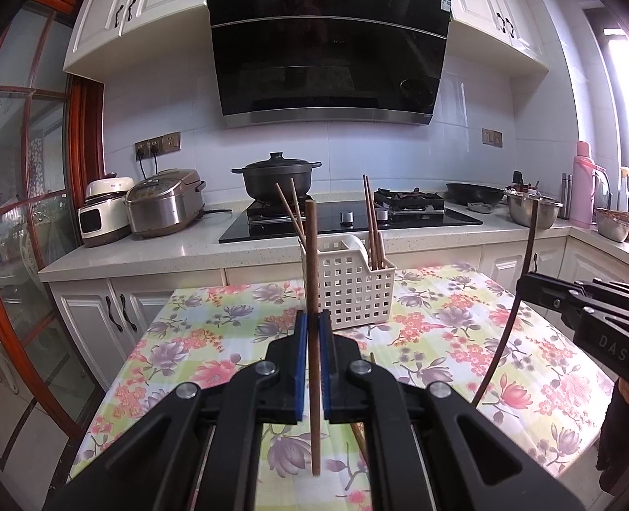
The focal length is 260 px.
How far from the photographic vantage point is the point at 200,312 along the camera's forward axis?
0.494 meters

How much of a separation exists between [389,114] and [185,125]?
90.2 cm

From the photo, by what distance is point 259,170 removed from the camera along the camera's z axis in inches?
28.41

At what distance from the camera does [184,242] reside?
65.7cm

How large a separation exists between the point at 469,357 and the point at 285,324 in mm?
322

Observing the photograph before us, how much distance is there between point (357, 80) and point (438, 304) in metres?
0.849

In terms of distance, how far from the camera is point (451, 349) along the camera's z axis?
34.5 centimetres

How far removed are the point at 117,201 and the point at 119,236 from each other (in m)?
0.135

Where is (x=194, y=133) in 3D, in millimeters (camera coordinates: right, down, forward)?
(-537, -547, 968)

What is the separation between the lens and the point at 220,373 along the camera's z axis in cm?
33.3

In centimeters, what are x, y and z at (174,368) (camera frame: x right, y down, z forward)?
(-22.1, 18.0, 33.4)

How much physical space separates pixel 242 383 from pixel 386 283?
0.366 metres

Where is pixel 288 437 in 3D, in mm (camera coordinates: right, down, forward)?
(-29, 206, 235)

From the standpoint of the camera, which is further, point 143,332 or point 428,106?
point 428,106

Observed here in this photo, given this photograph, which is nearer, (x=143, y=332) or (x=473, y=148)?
(x=143, y=332)

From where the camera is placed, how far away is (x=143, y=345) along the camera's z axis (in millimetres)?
381

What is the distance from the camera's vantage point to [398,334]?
40.2cm

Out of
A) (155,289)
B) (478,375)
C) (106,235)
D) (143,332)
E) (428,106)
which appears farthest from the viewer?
(428,106)

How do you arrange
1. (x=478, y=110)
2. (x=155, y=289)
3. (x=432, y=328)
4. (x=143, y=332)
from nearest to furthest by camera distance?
(x=432, y=328) → (x=155, y=289) → (x=143, y=332) → (x=478, y=110)

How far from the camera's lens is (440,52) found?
69.1cm

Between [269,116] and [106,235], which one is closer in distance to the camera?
[106,235]

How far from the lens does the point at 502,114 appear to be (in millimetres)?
1045

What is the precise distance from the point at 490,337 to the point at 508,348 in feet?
0.137
